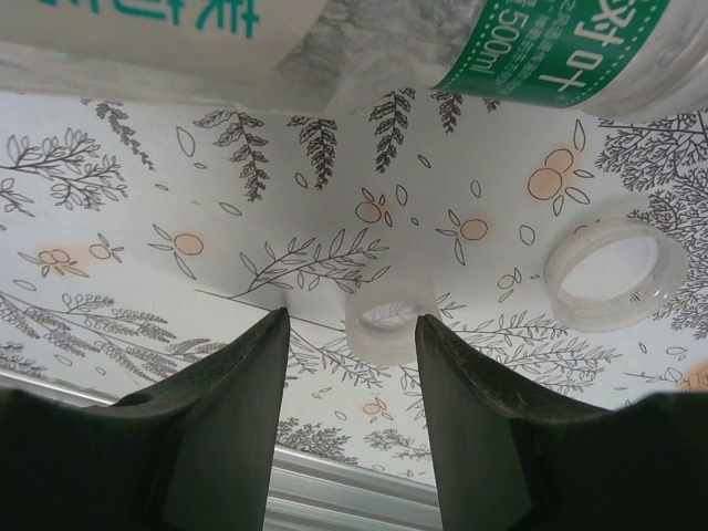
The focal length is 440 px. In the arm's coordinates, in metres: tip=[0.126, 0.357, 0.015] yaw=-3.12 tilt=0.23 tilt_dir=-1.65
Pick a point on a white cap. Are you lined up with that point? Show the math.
White cap: pixel (387, 321)
Spot straight below the gripper: (350, 312)
Offset right in the image ≈ 0.013 m
Offset up in the image ≈ -0.003 m
Image right, in the arm's axes = (cos(yaw), sin(yaw)) = (cos(-3.12), sin(-3.12)) = (-1.000, -0.022)
Image up, in the arm's axes = (-sin(yaw), cos(yaw)) = (0.022, -1.000)
Move = offset right * image right + offset up * image up = 0.013 * (-1.000, -0.022) + (-0.003) * (0.022, -1.000) = (-0.013, 0.003) m
New position = tip + move = (0.126, 0.357) + (-0.013, 0.003) = (0.113, 0.360) m
Distance to move = sqrt((-0.013)^2 + 0.003^2) = 0.013 m
Lined up (within 0.02 m)? 0.013 < 0.02, so yes
